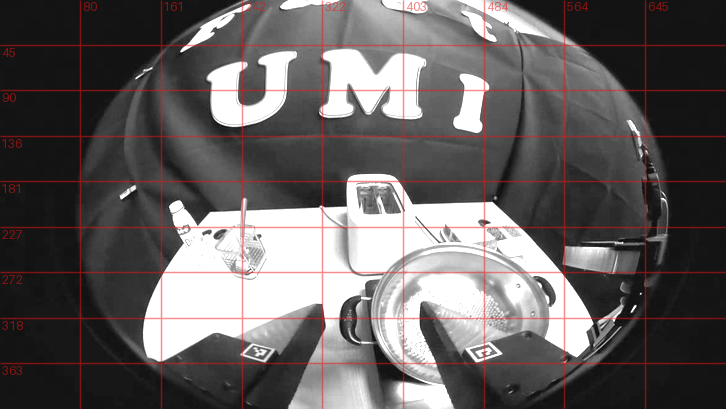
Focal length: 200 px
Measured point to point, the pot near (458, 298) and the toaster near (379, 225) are 20.0 centimeters apart.
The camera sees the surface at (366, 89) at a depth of 56.8 centimeters.
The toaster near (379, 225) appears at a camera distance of 32.6 centimeters.
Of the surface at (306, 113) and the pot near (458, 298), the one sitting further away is the surface at (306, 113).
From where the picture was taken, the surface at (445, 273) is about 30.5 centimeters away.
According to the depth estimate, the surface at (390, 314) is 24.0 centimeters from the camera.
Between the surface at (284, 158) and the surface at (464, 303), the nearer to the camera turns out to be the surface at (464, 303).
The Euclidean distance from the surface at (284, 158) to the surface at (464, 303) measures 70.9 centimeters.
